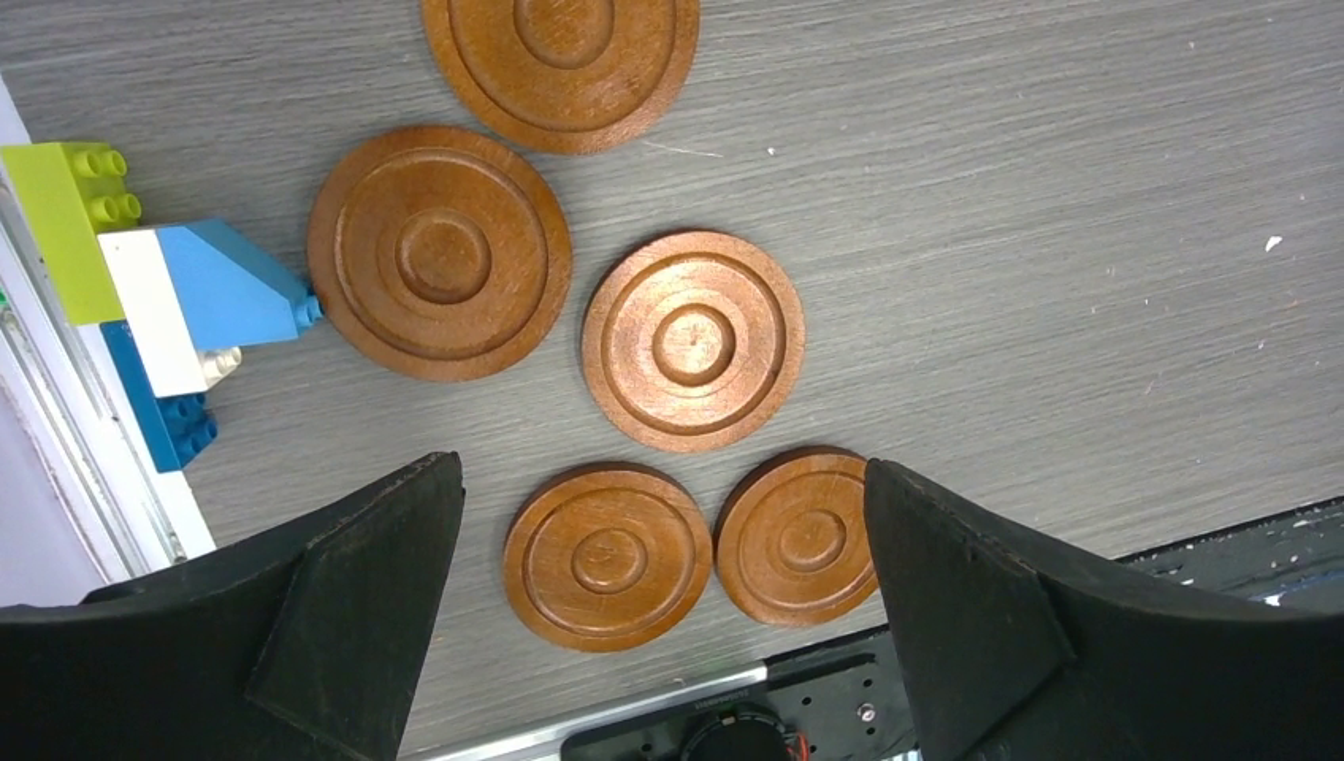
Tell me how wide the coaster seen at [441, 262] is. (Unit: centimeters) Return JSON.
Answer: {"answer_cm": 10.8}
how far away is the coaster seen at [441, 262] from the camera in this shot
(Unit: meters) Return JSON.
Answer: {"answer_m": 0.297}
